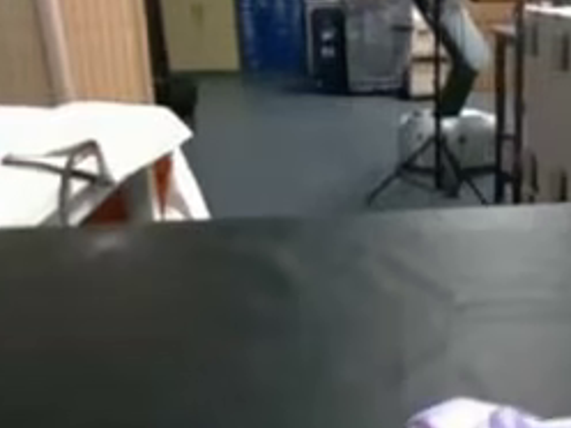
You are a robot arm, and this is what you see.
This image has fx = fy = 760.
Find the depth of pixel (67, 235). In centimetres, please. Round it. Say it as you would aloud.
sixty-one centimetres

Tell me the distance from the viewpoint to pixel (383, 113). In centimetres, please. Round it. Say it as you would aloud.
five hundred thirty-three centimetres

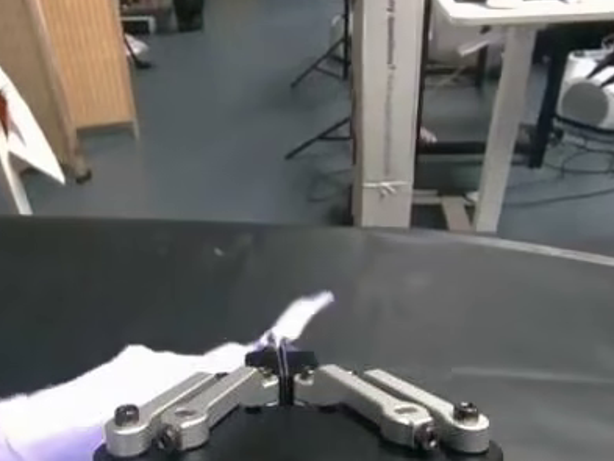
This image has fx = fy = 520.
Find the depth of pixel (522, 288). In centimetres, please. Round it. Say it as you would aloud.
thirty-seven centimetres

Tell me the distance from the viewpoint to pixel (597, 42). In centimetres, please. Round it. Say it as you would aloud.
two hundred eighty centimetres

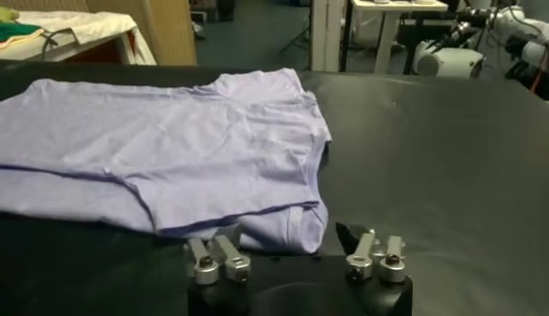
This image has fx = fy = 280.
Find the depth of pixel (380, 162). In centimetres, please. Round it. Say it as you would aloud.
thirty-four centimetres

Tell me the distance from the viewpoint to pixel (23, 253). In centimetres, please. Round it. Say it as you would aloud.
twenty-five centimetres

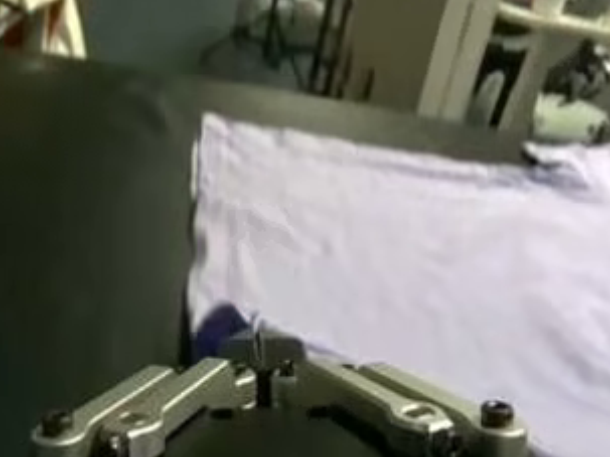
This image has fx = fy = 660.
Find the depth of pixel (139, 296). In centimetres, please. Round it. Say it as you would aloud.
thirty-six centimetres

Tell me the distance from the viewpoint to pixel (343, 246). In centimetres, please. Round it. Say it as you would aloud.
forty-six centimetres

